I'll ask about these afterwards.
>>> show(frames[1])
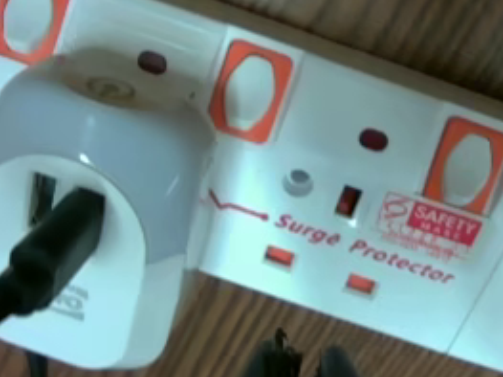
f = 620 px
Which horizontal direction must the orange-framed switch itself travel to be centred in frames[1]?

left

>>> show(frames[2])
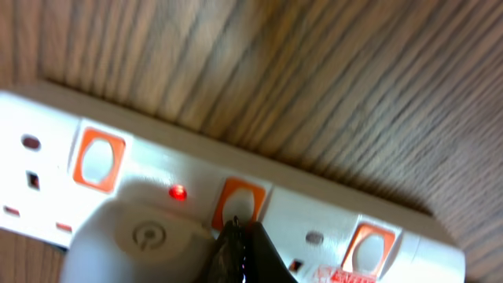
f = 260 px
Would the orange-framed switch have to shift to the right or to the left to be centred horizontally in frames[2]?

right

